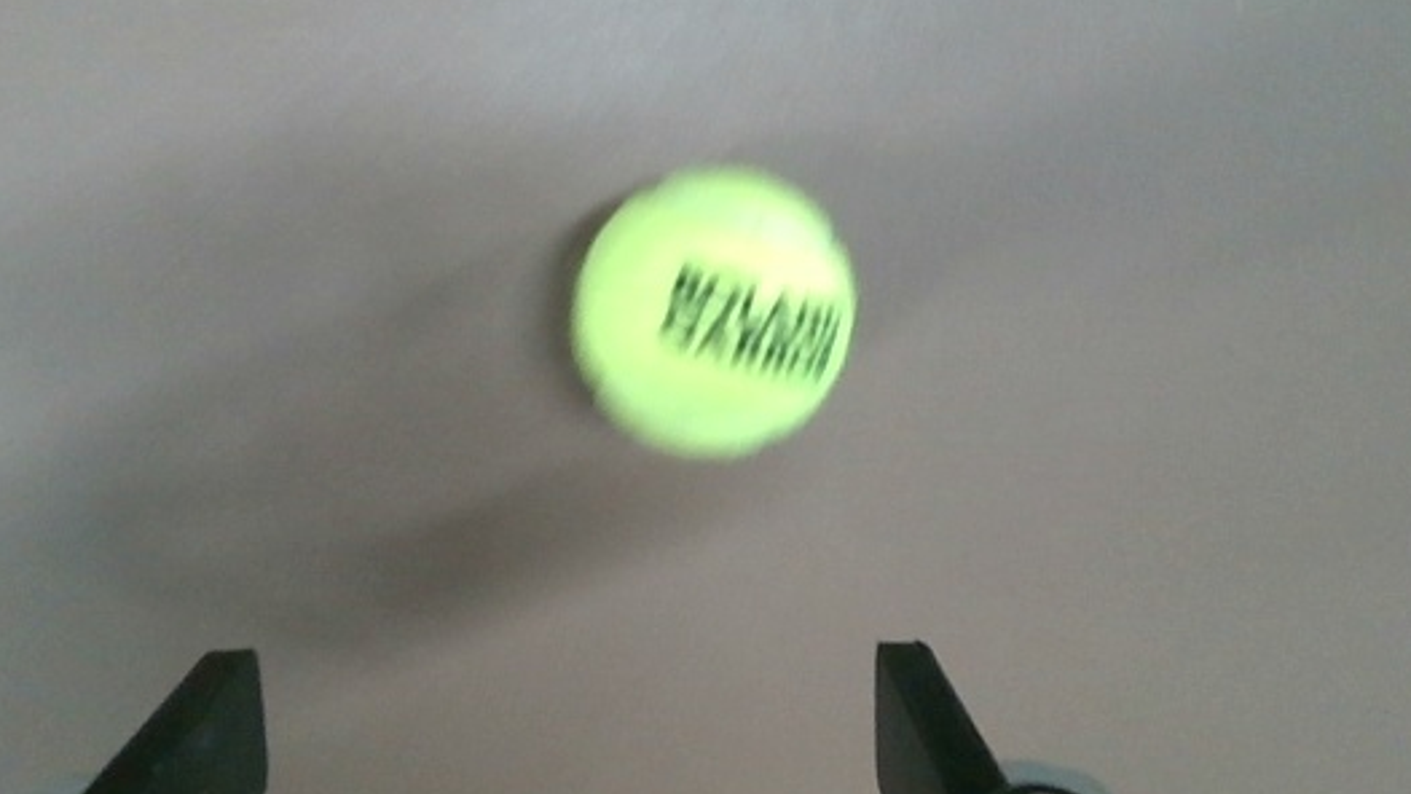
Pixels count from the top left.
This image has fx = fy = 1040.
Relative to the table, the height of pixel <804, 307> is 5cm.
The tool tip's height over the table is 13cm.
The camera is 28cm above the table.
